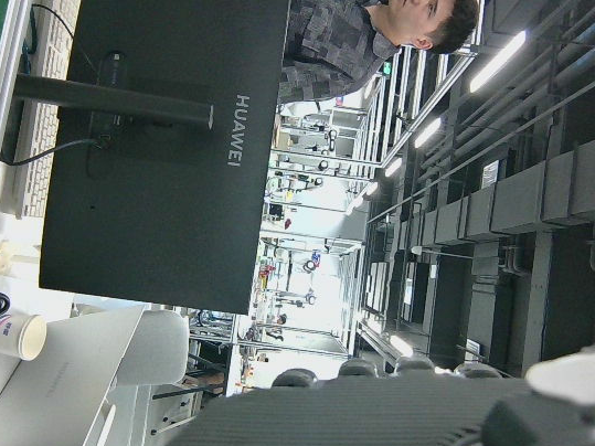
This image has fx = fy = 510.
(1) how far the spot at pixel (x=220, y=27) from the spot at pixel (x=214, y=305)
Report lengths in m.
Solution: 0.408 m
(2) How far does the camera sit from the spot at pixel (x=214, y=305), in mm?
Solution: 758 mm
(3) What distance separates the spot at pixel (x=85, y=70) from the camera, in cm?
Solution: 78.5 cm
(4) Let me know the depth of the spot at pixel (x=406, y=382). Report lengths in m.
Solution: 0.115 m
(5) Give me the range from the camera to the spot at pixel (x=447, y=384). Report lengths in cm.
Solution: 11.4 cm
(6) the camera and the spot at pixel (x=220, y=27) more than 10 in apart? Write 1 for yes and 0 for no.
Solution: 1
